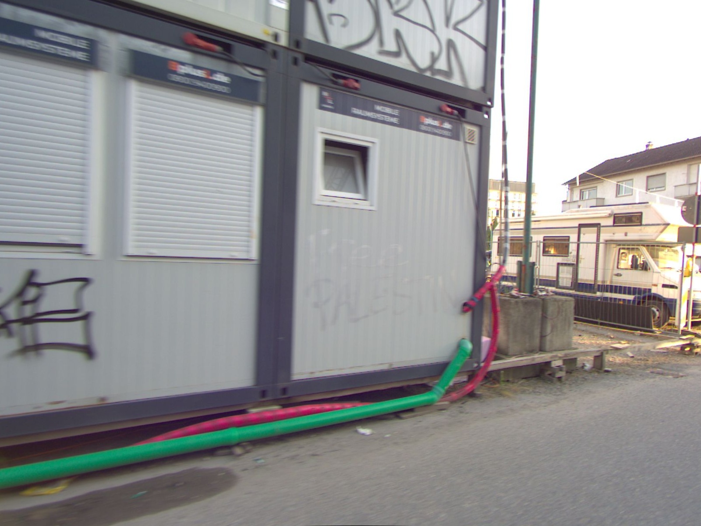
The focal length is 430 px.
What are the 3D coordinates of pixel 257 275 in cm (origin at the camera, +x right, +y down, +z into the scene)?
(-74, 9, 349)

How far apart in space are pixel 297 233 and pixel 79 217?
1.56 metres

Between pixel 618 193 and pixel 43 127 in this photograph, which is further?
pixel 618 193

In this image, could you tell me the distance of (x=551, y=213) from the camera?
12.7 meters

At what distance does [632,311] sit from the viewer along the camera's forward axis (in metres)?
9.28

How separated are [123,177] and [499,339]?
4533 mm

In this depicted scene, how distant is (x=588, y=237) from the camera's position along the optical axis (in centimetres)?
1174

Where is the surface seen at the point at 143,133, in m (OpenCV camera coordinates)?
(-1.45, -0.87, 3.08)

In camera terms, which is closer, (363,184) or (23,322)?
(23,322)

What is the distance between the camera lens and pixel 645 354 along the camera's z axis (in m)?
7.17

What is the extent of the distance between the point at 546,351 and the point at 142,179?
198 inches

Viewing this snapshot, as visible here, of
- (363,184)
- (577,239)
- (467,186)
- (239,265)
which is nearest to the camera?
(239,265)

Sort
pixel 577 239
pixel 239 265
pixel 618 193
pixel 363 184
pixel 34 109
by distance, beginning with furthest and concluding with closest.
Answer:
pixel 618 193 > pixel 577 239 > pixel 363 184 > pixel 239 265 > pixel 34 109

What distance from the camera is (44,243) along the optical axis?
2.82 m

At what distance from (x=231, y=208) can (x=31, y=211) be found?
1.25m

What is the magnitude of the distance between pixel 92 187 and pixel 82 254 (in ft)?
1.45

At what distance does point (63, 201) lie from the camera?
285 centimetres

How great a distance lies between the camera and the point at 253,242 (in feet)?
11.4

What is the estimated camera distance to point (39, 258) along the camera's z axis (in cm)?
283

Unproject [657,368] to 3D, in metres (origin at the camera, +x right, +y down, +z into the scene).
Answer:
(4.65, 1.53, 6.41)

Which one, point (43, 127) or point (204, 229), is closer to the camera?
point (43, 127)

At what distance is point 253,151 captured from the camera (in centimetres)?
345

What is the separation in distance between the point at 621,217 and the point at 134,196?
38.3 ft
